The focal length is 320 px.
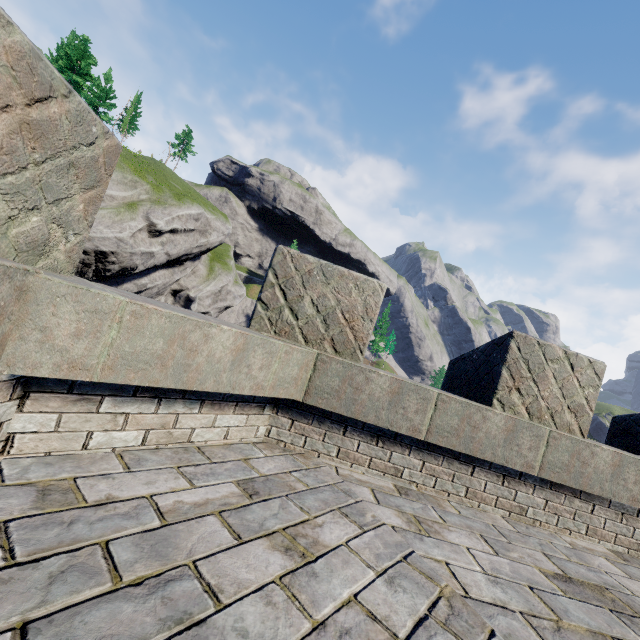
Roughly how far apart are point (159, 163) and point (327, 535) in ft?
176

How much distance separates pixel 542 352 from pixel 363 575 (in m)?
3.42

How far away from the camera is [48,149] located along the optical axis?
1.70m

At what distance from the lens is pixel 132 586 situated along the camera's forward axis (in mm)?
1270

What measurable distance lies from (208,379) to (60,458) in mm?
938

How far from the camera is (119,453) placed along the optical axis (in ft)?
7.25

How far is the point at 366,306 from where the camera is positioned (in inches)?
145

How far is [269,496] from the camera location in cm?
231

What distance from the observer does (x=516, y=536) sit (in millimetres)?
2984

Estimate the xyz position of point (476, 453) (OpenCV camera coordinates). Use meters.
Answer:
(1.66, 1.42, 3.40)

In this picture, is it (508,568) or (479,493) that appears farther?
(479,493)

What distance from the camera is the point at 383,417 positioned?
3.30 metres

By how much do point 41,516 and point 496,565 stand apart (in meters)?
2.88

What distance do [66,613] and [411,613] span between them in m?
1.50

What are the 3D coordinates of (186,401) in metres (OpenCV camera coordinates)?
(-1.05, 0.64, 2.53)

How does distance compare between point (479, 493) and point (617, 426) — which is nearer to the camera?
point (479, 493)

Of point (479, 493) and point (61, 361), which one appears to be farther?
point (479, 493)

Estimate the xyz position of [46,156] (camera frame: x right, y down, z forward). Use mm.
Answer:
(-1451, -867, 1697)

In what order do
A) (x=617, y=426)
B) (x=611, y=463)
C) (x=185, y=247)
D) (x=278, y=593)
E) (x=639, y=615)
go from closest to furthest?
1. (x=278, y=593)
2. (x=639, y=615)
3. (x=611, y=463)
4. (x=617, y=426)
5. (x=185, y=247)

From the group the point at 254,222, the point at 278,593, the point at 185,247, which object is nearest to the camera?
the point at 278,593

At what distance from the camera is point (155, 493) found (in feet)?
6.20

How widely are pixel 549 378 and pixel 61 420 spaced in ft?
15.7

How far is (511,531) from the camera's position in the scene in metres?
3.08
